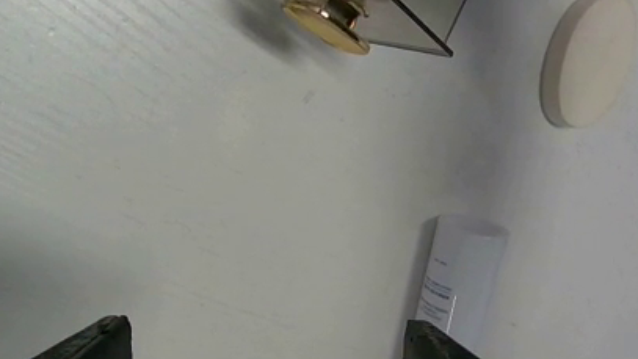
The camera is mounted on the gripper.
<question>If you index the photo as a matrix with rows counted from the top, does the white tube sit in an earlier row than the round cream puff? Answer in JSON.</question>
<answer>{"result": "no"}</answer>
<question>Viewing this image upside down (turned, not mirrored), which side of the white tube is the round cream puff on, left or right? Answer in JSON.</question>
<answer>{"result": "left"}</answer>
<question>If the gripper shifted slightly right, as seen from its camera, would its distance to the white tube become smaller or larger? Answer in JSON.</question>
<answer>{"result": "smaller"}</answer>
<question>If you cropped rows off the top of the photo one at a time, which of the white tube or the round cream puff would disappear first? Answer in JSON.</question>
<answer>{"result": "the round cream puff"}</answer>
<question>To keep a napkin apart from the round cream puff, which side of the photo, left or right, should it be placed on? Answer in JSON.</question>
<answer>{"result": "left"}</answer>
